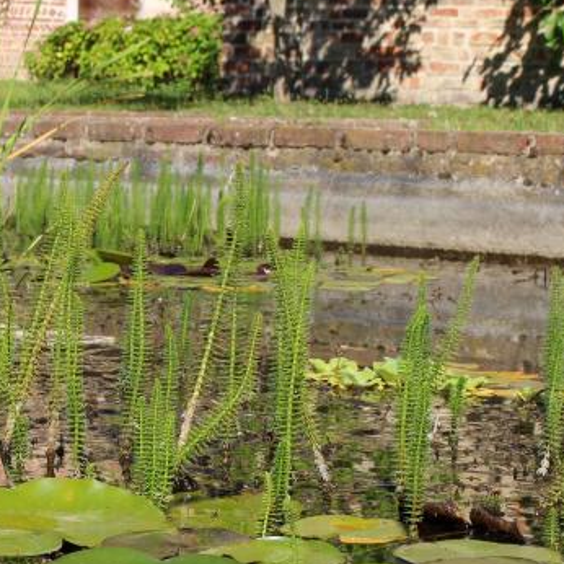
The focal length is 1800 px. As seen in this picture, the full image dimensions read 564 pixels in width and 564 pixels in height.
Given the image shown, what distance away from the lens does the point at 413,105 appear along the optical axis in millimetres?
13637

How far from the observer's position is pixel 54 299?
12.1 feet

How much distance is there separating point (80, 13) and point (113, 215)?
18.6 meters

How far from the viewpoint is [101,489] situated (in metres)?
3.26

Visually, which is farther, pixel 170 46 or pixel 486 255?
pixel 170 46

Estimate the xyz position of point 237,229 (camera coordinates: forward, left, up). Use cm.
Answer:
(397, 10, 12)

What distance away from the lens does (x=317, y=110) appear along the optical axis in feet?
38.4

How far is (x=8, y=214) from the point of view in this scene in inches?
272

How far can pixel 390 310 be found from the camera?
6.21 m

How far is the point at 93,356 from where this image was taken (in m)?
5.03

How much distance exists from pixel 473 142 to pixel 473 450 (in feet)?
14.2

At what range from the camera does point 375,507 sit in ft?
11.4

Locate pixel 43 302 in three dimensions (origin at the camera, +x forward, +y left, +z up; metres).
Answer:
(3.86, 0.51, -0.04)

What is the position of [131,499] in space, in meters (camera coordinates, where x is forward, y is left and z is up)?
(3.23, 0.27, -0.39)

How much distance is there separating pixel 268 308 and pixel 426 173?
8.35 ft

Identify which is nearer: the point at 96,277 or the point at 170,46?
the point at 96,277

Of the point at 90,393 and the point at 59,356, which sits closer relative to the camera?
the point at 59,356

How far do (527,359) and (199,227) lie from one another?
1.97 metres

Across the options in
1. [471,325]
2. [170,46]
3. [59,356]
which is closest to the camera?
[59,356]

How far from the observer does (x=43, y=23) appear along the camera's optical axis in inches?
972

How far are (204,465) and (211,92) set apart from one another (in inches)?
495

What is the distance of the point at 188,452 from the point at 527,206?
4906mm

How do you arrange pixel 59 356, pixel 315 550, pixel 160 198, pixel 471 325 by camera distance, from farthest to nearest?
pixel 160 198
pixel 471 325
pixel 59 356
pixel 315 550
